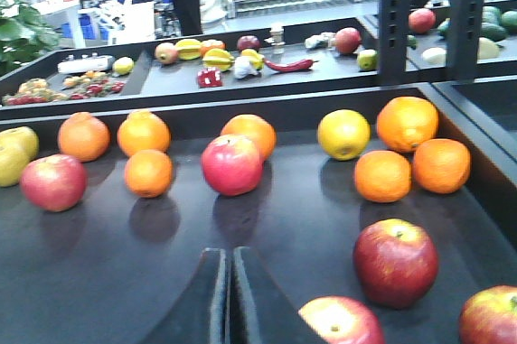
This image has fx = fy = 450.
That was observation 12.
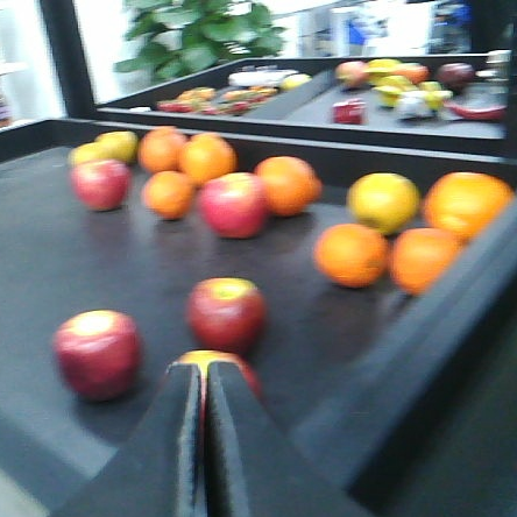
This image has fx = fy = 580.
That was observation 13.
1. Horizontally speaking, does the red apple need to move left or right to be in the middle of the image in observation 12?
Left
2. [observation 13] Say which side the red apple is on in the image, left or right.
Left
